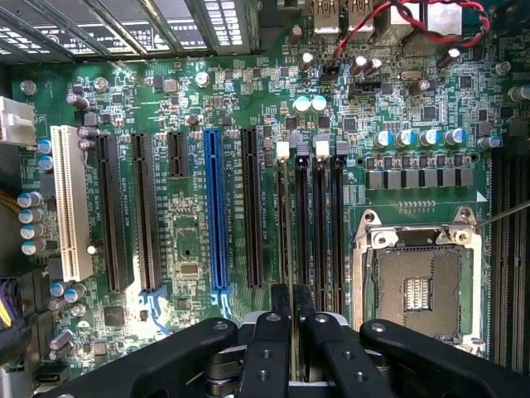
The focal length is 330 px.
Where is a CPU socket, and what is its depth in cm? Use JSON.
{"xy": [417, 290], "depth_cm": 19.4}
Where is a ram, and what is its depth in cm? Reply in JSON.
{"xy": [286, 232], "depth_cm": 18.2}
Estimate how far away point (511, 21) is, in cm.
17.5
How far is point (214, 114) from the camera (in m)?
0.189
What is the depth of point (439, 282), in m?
0.193
